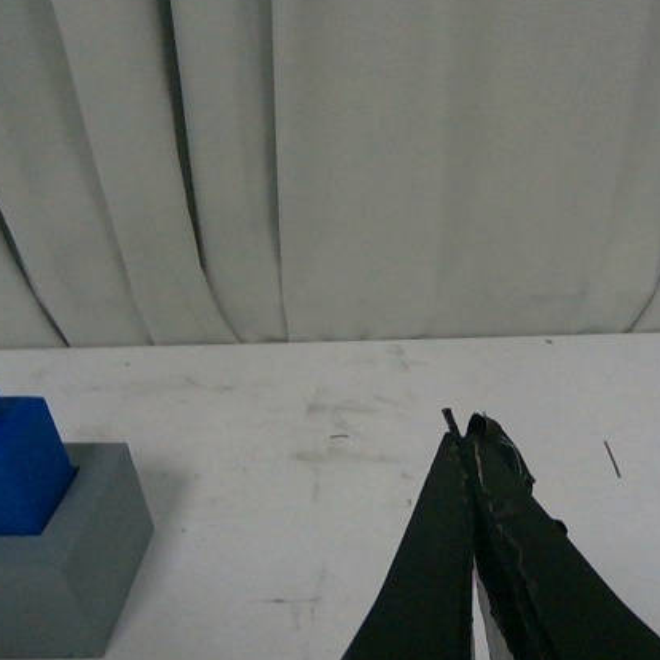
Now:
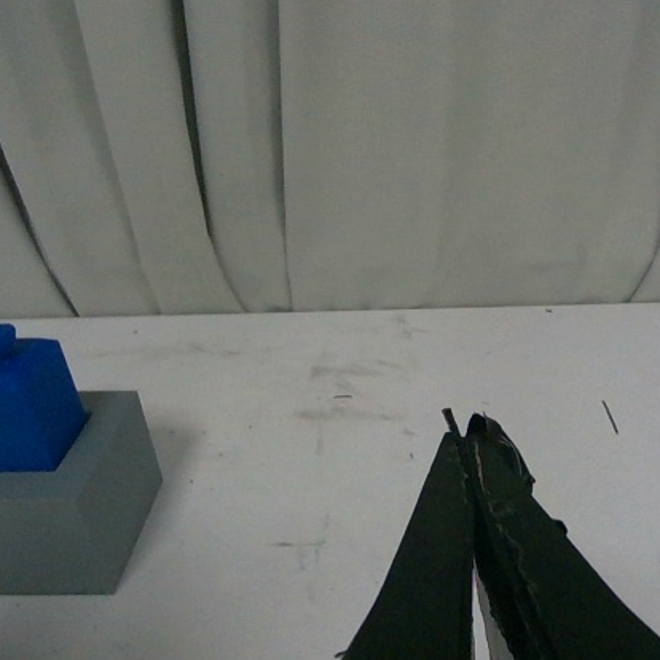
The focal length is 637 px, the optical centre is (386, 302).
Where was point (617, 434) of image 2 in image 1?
[619, 477]
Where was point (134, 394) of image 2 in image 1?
[124, 446]
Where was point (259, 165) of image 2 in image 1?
[252, 198]
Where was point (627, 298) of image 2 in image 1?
[628, 329]
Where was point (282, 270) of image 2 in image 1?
[278, 301]
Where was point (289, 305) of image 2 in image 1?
[284, 335]
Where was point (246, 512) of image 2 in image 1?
[239, 565]
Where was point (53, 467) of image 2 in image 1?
[38, 531]
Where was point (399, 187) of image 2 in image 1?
[397, 219]
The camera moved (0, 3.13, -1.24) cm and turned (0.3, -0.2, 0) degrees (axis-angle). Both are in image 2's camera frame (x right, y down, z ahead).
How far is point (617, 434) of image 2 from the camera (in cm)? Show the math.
In image 1: (619, 477)
Lens distortion: small
Corrected for the turn = (619, 477) rotated by (-0.3, 0.2, 0) degrees = (622, 481)
Parallax in y = 481 - 434 = 47 px
Pixels from centre = 481 - 302 = 179 px
Depth = (focal length * move down - pixels from centre * move ahead) / parallax = (637 * 3.13 - 179 * (-1.24)) / 47 = (1993.81 - (-221.96)) / 47 = 2215.77 / 47 = 47.1 cm
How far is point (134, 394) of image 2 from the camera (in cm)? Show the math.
In image 1: (124, 446)
Lens distortion: small
Corrected for the turn = (124, 446) rotated by (-0.3, 0.2, 0) degrees = (126, 449)
Parallax in y = 449 - 394 = 55 px
Pixels from centre = 449 - 302 = 147 px
Depth = (focal length * move down - pixels from centre * move ahead) / parallax = (637 * 3.13 - 147 * (-1.24)) / 55 = (1993.81 - (-182.28)) / 55 = 2176.09 / 55 = 39.6 cm
